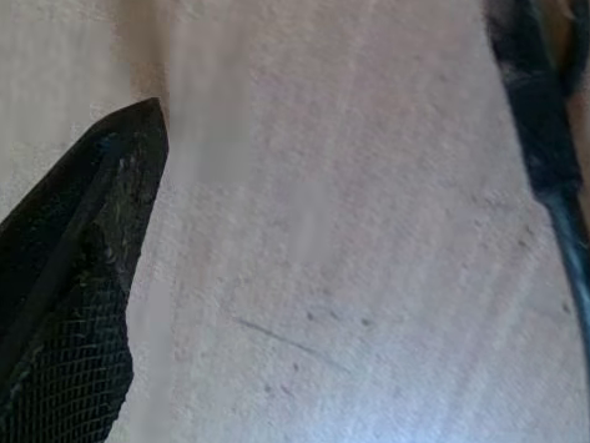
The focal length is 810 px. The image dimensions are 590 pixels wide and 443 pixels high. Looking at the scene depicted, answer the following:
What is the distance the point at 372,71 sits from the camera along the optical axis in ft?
0.402

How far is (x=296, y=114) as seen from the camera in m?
0.128

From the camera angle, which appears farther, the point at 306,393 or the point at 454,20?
the point at 306,393

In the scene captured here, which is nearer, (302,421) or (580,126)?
(580,126)

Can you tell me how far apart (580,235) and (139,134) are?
0.227ft

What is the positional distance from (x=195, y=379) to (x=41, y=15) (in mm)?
69

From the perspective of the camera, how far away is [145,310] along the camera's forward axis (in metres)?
0.150

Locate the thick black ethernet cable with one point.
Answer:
(540,101)

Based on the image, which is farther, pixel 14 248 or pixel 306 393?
pixel 306 393

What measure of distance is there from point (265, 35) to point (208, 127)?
0.059 ft

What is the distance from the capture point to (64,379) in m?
0.086

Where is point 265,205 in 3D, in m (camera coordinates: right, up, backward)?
(-0.004, 0.003, -0.136)

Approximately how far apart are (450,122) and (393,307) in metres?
0.035

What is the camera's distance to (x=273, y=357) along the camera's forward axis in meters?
0.150

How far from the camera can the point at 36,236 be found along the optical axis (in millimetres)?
92

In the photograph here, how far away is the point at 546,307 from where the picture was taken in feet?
0.449

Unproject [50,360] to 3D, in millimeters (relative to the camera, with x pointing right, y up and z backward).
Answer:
(-23, -13, -83)

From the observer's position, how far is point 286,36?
0.401 ft
